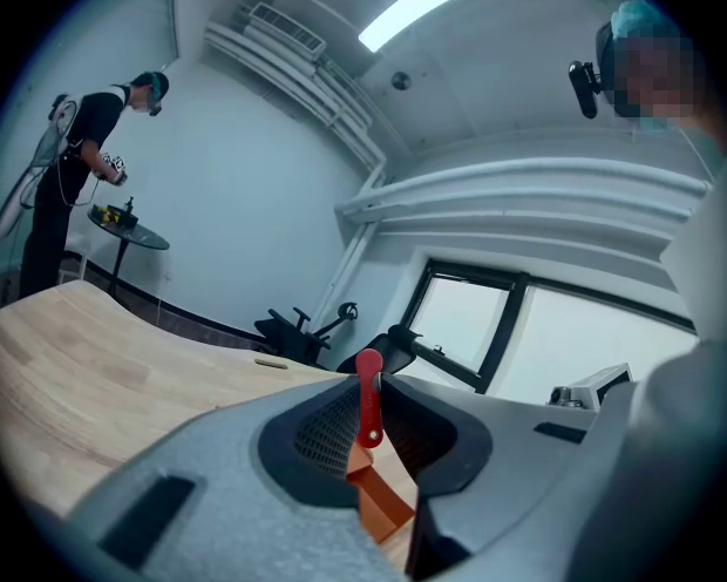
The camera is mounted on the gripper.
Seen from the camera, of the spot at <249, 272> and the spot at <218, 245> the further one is the spot at <249, 272>.
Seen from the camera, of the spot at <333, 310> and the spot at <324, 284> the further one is the spot at <324, 284>.
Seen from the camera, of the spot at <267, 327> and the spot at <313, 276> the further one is the spot at <313, 276>.
